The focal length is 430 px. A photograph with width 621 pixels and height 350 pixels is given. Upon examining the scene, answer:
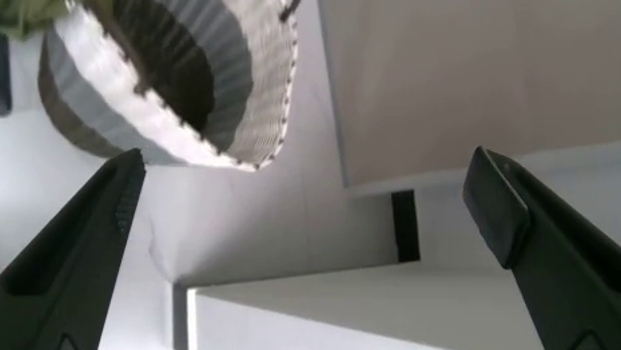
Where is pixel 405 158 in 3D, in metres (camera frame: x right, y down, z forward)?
(0.261, -0.048, 1.233)

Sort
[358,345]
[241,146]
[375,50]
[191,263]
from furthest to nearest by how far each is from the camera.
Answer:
[375,50] → [191,263] → [241,146] → [358,345]

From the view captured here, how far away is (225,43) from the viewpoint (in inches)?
33.68

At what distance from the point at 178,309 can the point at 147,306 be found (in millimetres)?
69

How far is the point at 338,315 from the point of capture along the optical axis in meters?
0.640

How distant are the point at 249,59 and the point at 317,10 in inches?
27.15

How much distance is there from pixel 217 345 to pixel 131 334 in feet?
0.769

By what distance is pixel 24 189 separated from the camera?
826mm

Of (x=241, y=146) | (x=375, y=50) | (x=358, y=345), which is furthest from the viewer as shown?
(x=375, y=50)

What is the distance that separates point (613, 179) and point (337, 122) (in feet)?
2.373

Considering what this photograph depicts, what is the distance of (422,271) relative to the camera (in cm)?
118.8

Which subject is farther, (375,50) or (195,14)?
(375,50)

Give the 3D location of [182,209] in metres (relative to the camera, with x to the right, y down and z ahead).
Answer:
(-0.315, 0.083, 1.030)

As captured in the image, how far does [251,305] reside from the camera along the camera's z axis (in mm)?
742

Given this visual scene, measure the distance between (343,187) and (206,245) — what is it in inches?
19.67

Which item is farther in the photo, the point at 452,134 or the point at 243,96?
the point at 452,134

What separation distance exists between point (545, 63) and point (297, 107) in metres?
0.643

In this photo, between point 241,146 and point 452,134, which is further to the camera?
point 452,134

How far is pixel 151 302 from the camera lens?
3.138 feet

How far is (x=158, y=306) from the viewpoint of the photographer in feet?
3.163

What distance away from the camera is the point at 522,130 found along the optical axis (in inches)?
39.84

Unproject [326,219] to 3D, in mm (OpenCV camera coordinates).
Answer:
(44, 133, 1306)

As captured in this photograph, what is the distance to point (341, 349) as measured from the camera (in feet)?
1.878
